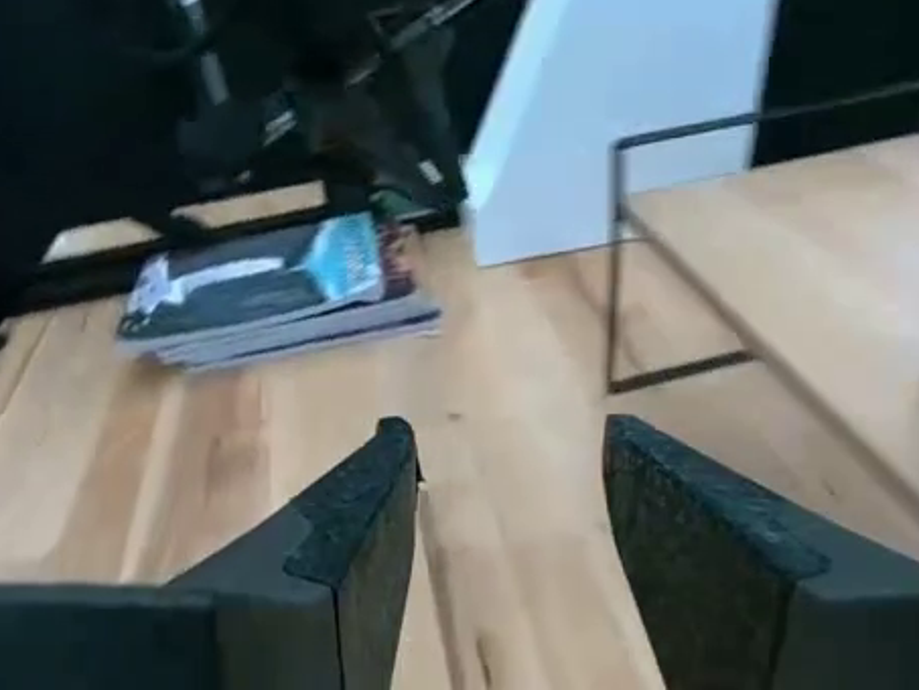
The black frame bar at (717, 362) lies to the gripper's right.
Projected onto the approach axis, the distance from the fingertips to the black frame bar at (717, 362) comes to 0.34 m.
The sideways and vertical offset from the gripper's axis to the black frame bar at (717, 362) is 0.18 m to the right and 0.13 m down.
